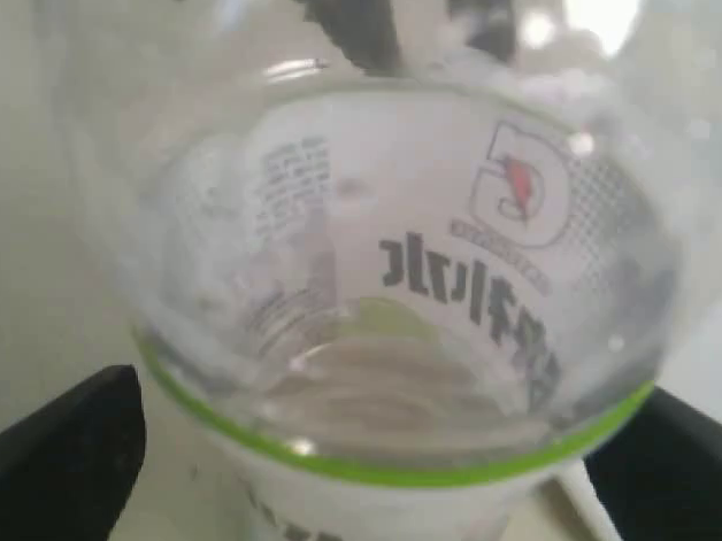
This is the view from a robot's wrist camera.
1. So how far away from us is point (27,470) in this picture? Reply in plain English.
The camera is separated from point (27,470) by 74mm.
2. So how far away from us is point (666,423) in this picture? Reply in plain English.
The camera is separated from point (666,423) by 83mm.
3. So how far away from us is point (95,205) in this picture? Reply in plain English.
The camera is separated from point (95,205) by 284mm.
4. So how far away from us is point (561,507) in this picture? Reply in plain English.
The camera is separated from point (561,507) by 183mm.
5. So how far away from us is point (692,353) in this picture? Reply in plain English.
The camera is separated from point (692,353) by 223mm.
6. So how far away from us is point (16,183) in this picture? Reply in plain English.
The camera is separated from point (16,183) by 285mm.
